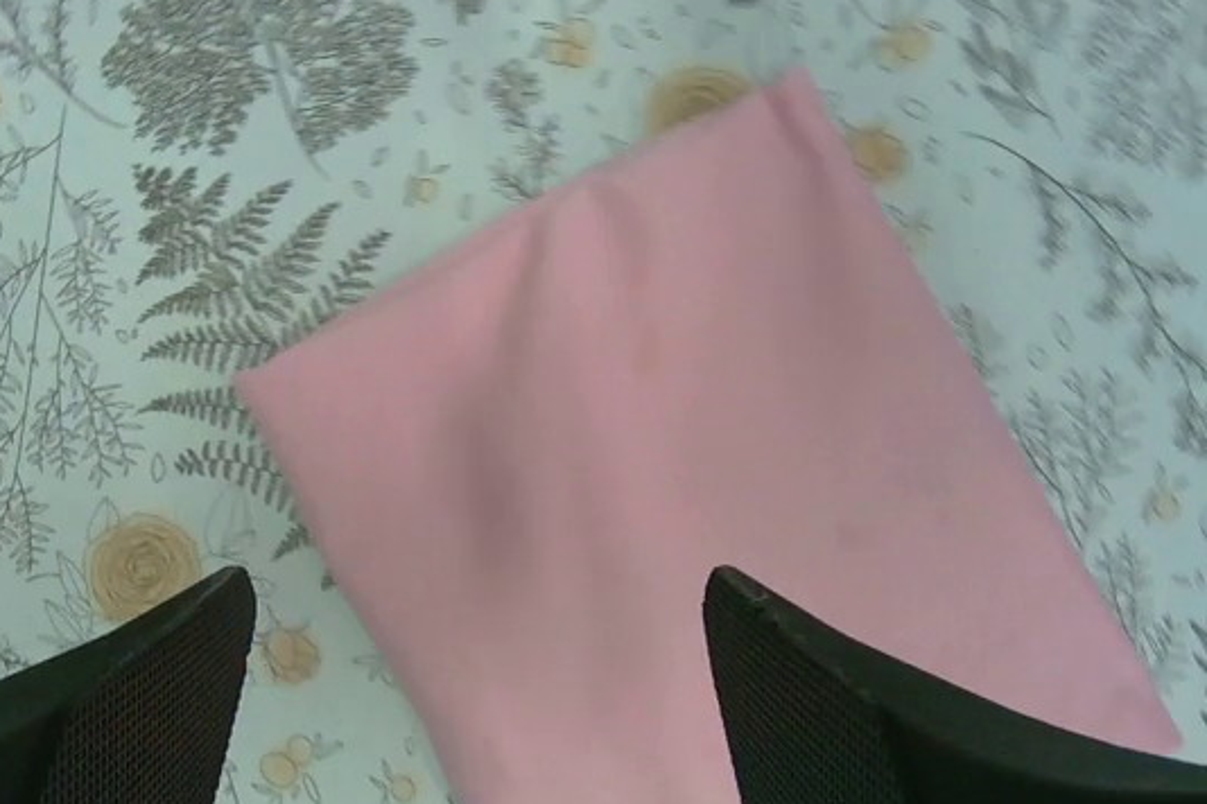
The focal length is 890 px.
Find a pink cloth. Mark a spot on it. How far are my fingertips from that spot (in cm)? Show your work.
Where the fingertips would meet: pixel (476, 589), depth ≈ 14.9 cm
Pink cloth: pixel (692, 364), depth ≈ 28.3 cm
Forward = object depth − fingertip depth = 28.3 − 14.9 = 13.4 cm
Right of the fingertips ≈ 6.8 cm
Down from the fingertips ≈ -5.4 cm
Distance = √(forward² + right² + down²) = √(13.4² + 6.8² + (-5.4)²) = 16.0 cm
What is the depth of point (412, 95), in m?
0.293
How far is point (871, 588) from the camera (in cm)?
28.5
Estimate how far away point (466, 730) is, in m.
0.292
